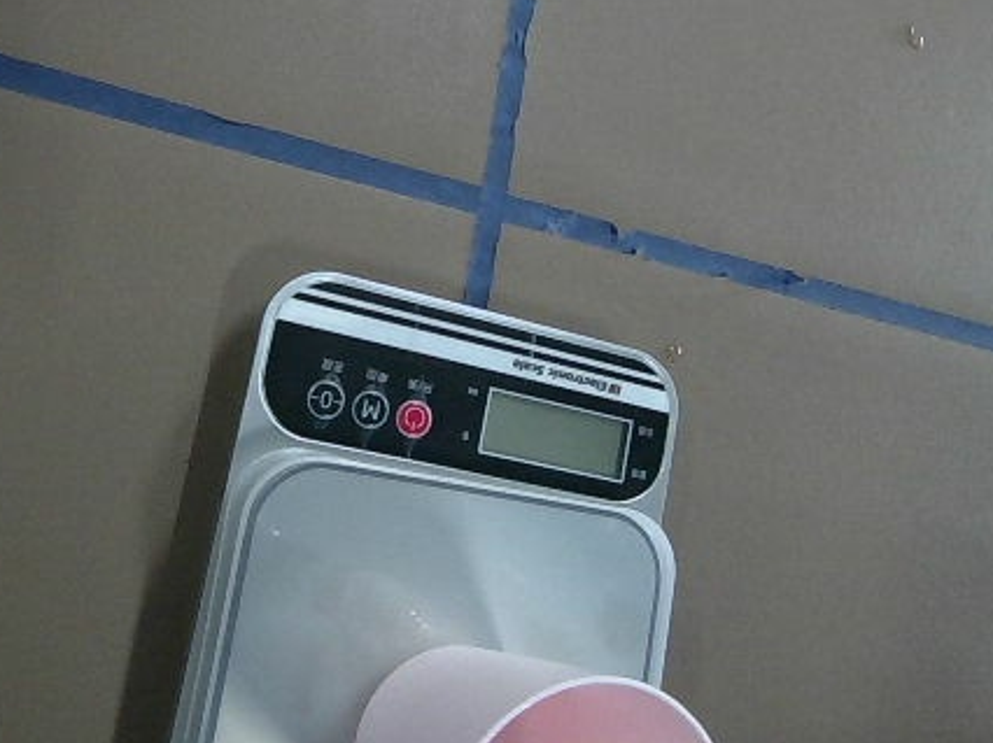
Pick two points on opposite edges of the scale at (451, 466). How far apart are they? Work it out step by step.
Physical size ≈ 14.6 cm
Opposite edges: (212, 557), (662, 657)
Size in pixels = √((662 - 212)² + (657 - 557)²) = 461 px
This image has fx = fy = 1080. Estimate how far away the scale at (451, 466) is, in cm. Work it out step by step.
Depth = focal length × physical size / size in pixels = 1080 × 14.6 / 461 = 34.2 cm
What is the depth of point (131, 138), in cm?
32.7
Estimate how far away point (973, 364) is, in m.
0.450
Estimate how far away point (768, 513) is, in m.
0.404
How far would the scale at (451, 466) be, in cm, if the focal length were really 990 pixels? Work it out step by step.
Depth = focal length × physical size / size in pixels = 990 × 14.6 / 461 = 31.4 cm
